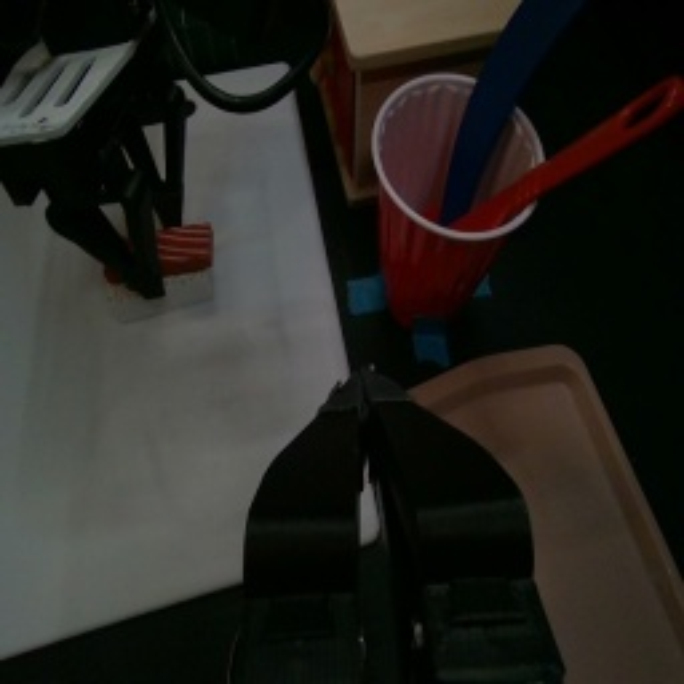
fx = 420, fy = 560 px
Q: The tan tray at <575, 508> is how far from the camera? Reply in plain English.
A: It's about 27.6 centimetres away.
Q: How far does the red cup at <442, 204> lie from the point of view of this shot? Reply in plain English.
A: About 28.8 centimetres.
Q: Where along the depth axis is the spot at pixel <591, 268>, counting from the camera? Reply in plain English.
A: 35.4 centimetres or so.
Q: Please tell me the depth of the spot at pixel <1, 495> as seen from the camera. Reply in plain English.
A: That's 26.6 centimetres.
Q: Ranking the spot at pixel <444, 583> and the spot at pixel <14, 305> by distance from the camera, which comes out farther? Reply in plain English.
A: The spot at pixel <14, 305>, by depth.
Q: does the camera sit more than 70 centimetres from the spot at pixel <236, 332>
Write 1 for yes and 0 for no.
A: 0
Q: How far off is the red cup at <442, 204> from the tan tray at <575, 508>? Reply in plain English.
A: Roughly 17.7 centimetres in a straight line.
